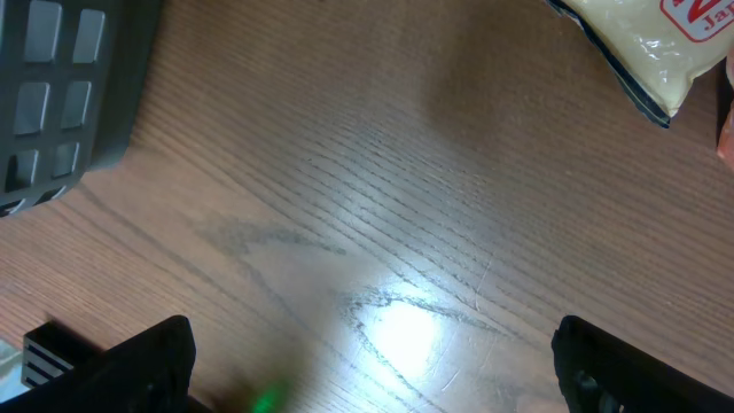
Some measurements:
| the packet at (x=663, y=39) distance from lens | 5.2 inches |
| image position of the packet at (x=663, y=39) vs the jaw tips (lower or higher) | higher |
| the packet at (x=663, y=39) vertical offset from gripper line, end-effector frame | 2.7 inches up |
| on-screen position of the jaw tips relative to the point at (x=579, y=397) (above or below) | above |
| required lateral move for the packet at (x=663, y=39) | right |
